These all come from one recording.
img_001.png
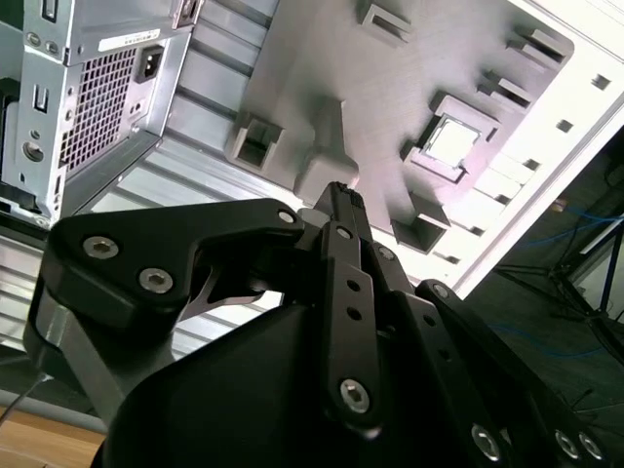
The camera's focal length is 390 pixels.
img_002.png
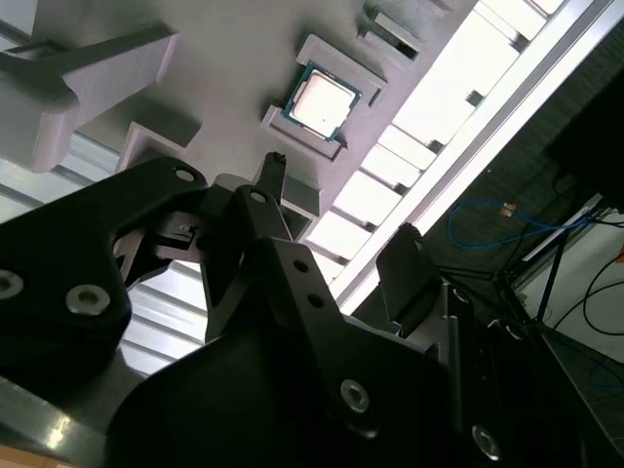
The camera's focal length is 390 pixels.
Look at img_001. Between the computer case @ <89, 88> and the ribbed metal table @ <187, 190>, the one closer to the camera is the computer case.
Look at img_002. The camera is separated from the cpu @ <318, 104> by 23.8 cm.
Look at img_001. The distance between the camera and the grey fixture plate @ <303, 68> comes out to 30.7 cm.
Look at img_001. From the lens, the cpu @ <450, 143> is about 32.1 cm away.
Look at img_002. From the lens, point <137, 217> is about 8.6 cm away.
